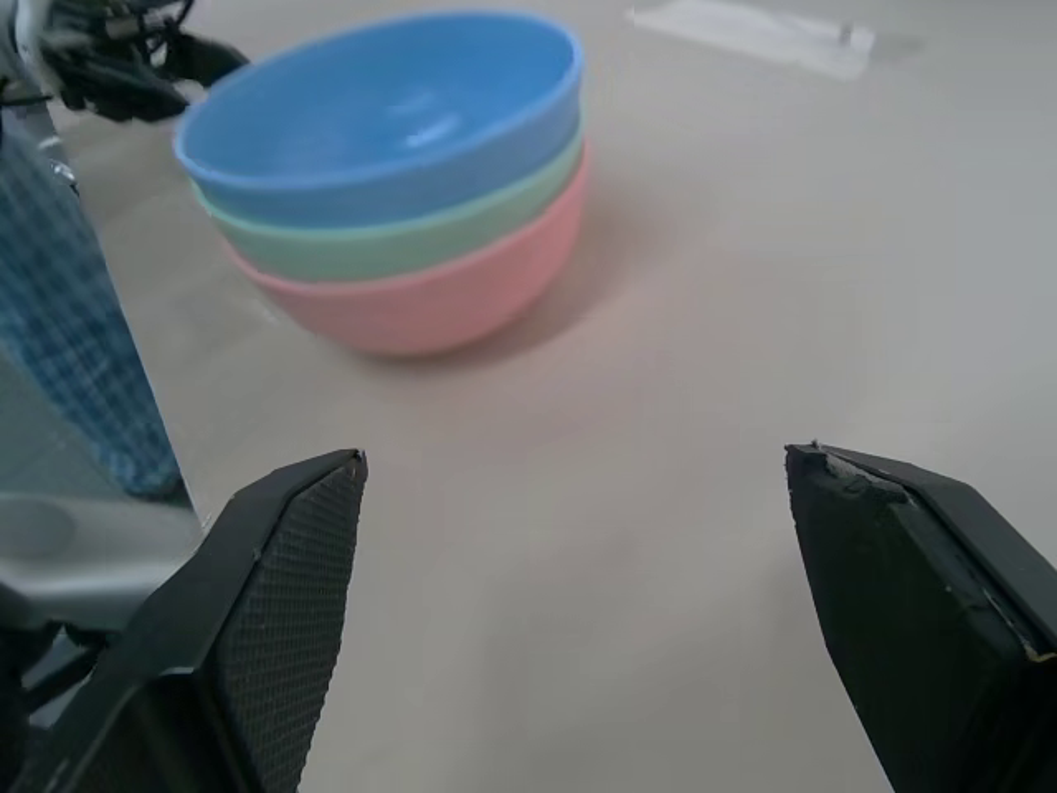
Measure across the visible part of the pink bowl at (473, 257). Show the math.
Physical size ~ 11.0 cm
Edges: (292, 315), (580, 224)
Apparent size = sqrt((580 - 292)**2 + (315 - 224)**2) = 302 px
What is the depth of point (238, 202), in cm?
20.2
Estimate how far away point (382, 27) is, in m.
0.277
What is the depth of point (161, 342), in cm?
30.5
